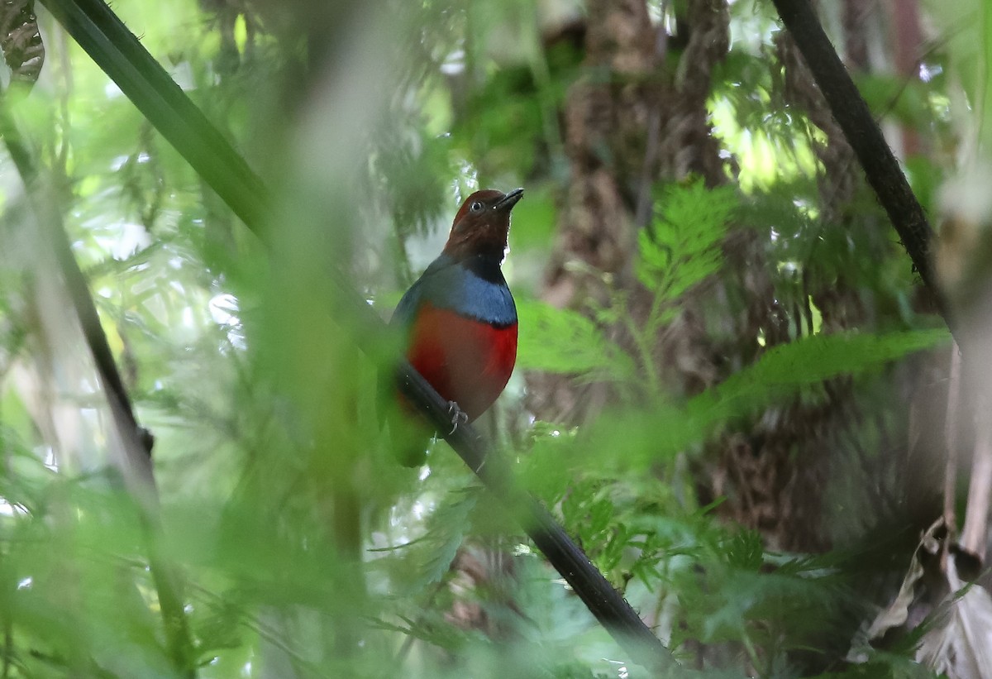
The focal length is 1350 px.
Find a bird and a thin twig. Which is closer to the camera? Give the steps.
Bird: at (465, 310), depth ~ 87.5 cm
Thin twig: at (951, 440), depth ~ 77.9 cm
Comparison: 77.9 < 87.5
Closer to the camera: thin twig
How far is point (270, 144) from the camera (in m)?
0.492
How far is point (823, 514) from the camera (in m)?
0.935
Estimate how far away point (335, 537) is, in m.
0.518
